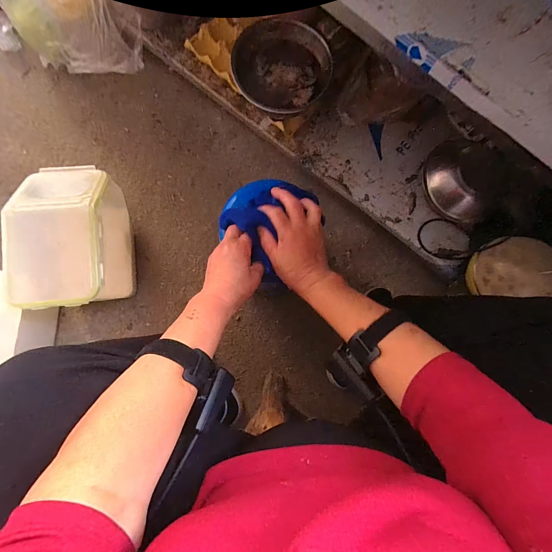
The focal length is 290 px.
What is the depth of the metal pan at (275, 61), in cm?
53.9
